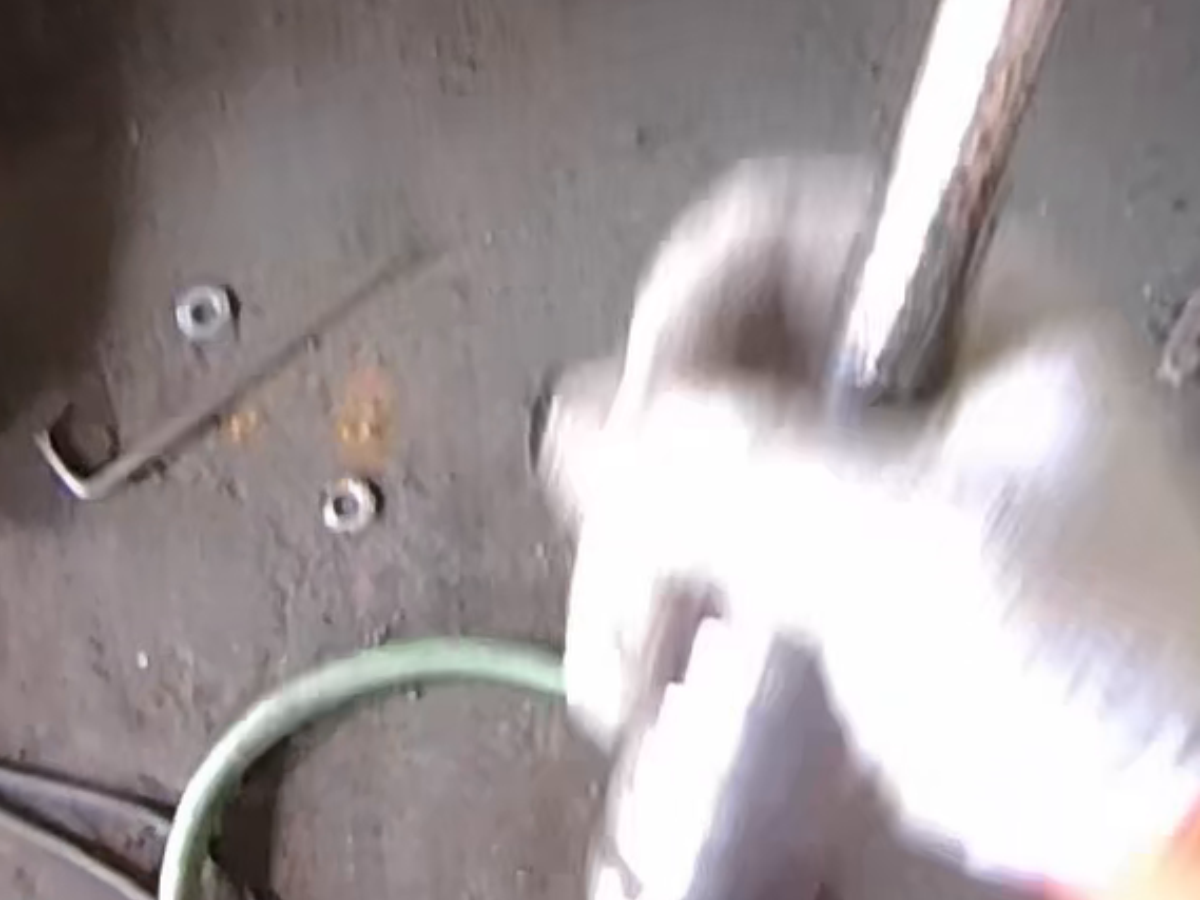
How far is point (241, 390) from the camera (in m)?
0.60
